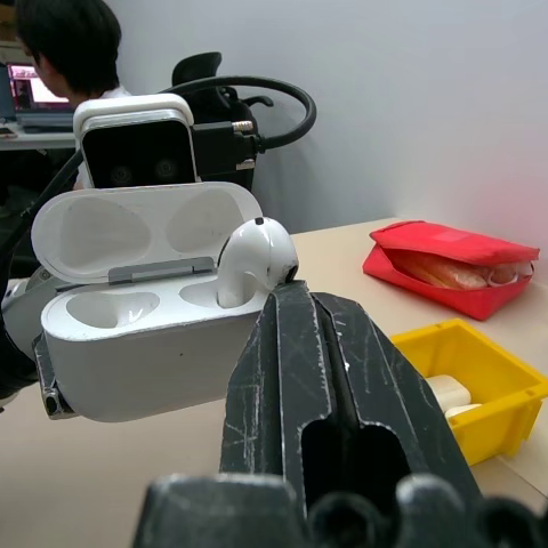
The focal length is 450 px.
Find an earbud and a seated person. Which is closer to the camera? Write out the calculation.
Earbud: at (255, 260), depth: about 10.5 cm
Seated person: at (78, 51), depth: about 92.9 cm
Comparison: 10.5 < 92.9
Closer to the camera: earbud
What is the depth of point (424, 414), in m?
0.062
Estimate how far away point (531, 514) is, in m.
0.048
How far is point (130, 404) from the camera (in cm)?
12.2
